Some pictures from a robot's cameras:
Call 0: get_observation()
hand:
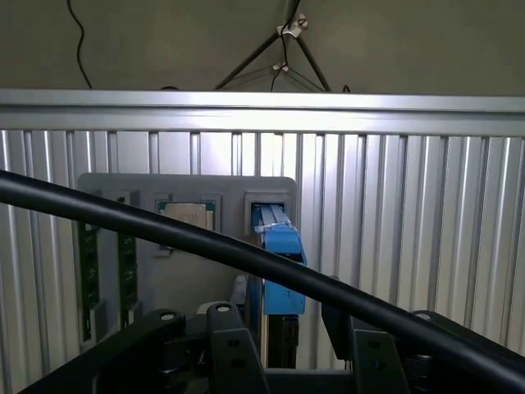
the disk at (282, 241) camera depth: 14.8 centimetres.
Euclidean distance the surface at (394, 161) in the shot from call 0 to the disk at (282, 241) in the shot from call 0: 21.0 centimetres.
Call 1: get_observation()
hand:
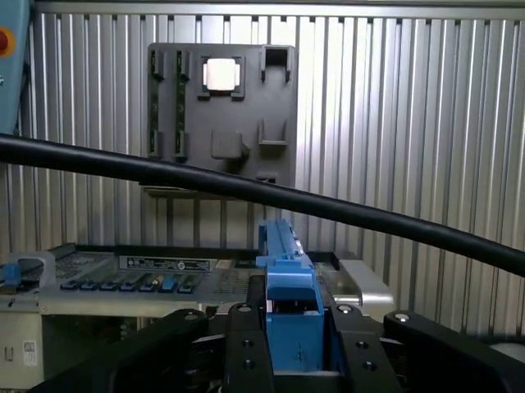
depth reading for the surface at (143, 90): 45.8 centimetres.
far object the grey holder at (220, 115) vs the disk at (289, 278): The grey holder.
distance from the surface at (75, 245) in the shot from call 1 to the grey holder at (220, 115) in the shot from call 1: 28.6 centimetres.
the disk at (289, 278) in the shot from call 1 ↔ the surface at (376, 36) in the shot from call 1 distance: 44.1 centimetres.
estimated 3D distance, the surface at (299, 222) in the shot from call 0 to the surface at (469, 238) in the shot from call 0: 17.4 centimetres.
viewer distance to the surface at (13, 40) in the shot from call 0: 107.3 centimetres.
